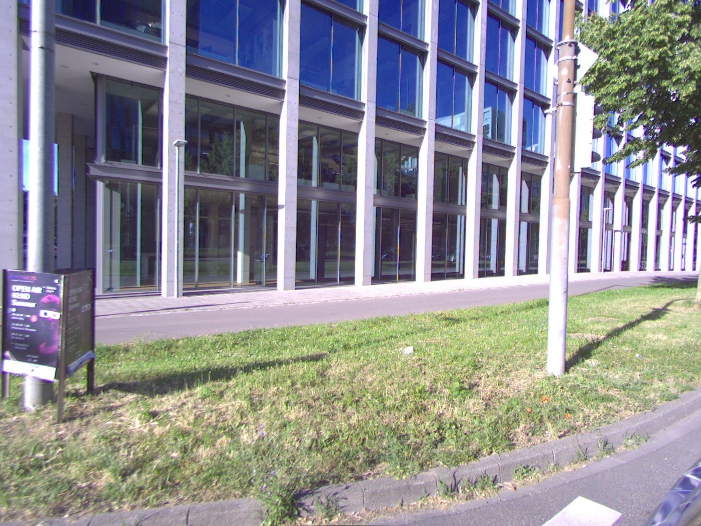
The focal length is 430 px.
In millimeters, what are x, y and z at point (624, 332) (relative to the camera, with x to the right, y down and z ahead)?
(4237, 1042, 6759)

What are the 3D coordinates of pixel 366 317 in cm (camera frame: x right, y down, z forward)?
(39, 123, 1031)

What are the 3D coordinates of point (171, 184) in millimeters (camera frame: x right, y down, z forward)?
(-5497, -2332, 13343)

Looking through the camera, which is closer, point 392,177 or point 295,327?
point 295,327

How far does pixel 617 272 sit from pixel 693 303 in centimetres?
1970

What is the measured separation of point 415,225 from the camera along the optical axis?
74.8 feet

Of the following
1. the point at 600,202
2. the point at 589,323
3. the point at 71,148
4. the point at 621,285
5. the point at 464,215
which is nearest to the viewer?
the point at 589,323

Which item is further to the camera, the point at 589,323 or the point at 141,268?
the point at 141,268

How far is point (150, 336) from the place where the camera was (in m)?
7.73

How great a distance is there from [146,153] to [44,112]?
44.8ft

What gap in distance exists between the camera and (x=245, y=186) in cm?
1674

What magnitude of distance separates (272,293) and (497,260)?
20.3 metres

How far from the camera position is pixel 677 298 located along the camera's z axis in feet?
45.3

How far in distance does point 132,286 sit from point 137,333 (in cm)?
899

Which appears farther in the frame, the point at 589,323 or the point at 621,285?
the point at 621,285

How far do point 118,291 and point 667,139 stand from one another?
731 inches

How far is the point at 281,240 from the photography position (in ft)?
52.6

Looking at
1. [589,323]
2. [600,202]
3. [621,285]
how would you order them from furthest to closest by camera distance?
1. [600,202]
2. [621,285]
3. [589,323]

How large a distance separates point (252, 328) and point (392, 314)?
3.79 meters

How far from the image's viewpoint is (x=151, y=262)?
53.8 ft

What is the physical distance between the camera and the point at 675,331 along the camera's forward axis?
763 centimetres

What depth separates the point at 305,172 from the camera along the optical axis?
96.4 feet

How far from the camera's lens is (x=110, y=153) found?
46.2 feet
